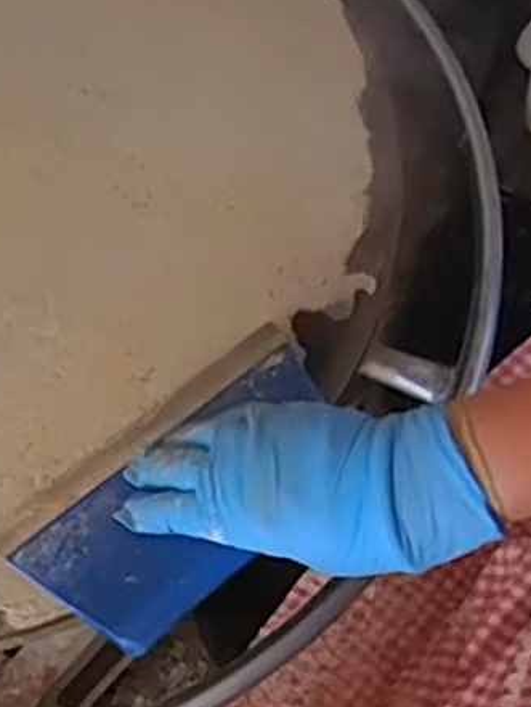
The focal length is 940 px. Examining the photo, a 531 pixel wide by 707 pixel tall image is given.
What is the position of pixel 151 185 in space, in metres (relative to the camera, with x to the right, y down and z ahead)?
(-0.074, -0.107, 0.596)

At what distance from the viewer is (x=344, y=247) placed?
1.884ft

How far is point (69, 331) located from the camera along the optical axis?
1.820 ft

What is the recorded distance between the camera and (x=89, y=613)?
0.434 m

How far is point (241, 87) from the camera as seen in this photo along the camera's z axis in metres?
0.624

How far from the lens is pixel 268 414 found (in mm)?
438

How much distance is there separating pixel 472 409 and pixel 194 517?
0.134 meters

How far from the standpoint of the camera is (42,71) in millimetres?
637

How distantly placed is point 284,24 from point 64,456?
32.9 cm

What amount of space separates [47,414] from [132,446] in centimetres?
6.1

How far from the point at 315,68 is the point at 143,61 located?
4.53 inches

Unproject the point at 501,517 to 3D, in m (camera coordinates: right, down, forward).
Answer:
(0.097, 0.068, 0.397)

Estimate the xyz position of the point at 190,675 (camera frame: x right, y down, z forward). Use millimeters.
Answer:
(-84, 352, 1021)

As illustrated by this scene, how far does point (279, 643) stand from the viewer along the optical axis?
1.735 ft

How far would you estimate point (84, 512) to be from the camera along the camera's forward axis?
1.597ft

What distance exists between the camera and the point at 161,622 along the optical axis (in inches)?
16.54

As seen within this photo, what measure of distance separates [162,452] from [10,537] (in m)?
0.102

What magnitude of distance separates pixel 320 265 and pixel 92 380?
0.501 feet
